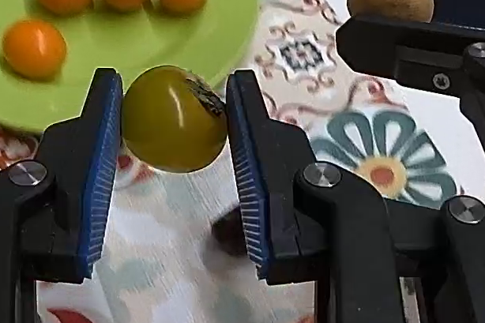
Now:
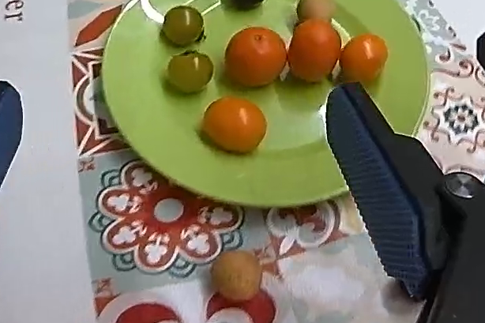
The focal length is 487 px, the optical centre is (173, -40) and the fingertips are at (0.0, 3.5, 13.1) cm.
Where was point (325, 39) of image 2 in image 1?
out of view
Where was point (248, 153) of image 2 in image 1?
[48, 80]
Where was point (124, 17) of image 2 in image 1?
out of view
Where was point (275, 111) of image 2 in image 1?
[83, 40]
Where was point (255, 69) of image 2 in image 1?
out of view
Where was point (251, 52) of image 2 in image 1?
out of view
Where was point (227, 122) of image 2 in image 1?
[23, 44]
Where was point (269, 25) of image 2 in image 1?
out of view
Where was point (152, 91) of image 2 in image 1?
out of view
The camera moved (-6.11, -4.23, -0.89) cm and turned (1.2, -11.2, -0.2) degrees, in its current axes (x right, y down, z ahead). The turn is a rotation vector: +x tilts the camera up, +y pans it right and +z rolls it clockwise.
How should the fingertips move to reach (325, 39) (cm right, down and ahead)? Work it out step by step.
Same point in image 1: out of view, so can't triangulate
Estimated depth ≈ 29.0 cm
Right of the camera ≈ 9.4 cm
Down from the camera ≈ 5.0 cm
From the fingertips = (right, down, depth) - fingertips = (9.4, 5.0, 29.0) - (0.0, 3.5, 13.1) = (9.4, 1.5, 15.9) cm
Between the fingers? no
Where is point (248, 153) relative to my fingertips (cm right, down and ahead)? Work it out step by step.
Same point in image 1: (48, 80)
Lens distortion: too large to triangulate
Estimated depth ≈ 26.6 cm
Right of the camera ≈ 4.3 cm
Down from the camera ≈ 11.3 cm
From the fingertips = (right, down, depth) - fingertips = (4.3, 11.3, 26.6) - (0.0, 3.5, 13.1) = (4.3, 7.8, 13.5) cm
Between the fingers? no
